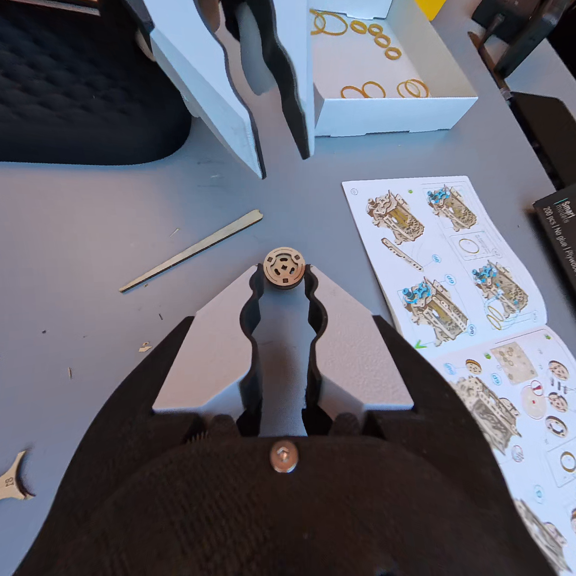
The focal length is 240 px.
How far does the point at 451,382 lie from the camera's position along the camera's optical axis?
0.17 meters

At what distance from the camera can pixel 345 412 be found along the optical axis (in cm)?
6.7

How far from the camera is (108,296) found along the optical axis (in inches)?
5.59

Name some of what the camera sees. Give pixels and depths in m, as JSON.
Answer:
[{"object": "grey worktop", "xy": [93, 249], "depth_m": 0.149}, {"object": "instruction booklet", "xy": [452, 265], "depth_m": 0.199}, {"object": "round wooden disc", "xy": [284, 270], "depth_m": 0.155}, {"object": "thin wooden stick", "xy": [190, 250], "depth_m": 0.159}]

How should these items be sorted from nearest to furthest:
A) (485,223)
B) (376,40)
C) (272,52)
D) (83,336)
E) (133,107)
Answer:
(272,52) < (83,336) < (133,107) < (485,223) < (376,40)

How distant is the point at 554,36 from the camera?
143.1 centimetres

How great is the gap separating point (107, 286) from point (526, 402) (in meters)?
0.29

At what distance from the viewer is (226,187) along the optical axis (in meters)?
0.18

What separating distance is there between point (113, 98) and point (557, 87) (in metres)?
0.56

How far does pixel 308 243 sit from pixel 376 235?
0.192 ft

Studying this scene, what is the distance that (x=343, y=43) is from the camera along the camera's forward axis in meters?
0.27

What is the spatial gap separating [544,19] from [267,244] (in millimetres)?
412

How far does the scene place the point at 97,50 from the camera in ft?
0.56

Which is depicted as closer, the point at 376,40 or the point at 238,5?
the point at 238,5

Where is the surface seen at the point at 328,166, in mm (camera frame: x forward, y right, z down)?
(210, 35, -106)

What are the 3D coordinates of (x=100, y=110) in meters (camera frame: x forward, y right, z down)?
(0.158, -0.122, -0.116)

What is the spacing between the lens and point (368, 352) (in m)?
0.08

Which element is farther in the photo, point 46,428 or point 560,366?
point 560,366
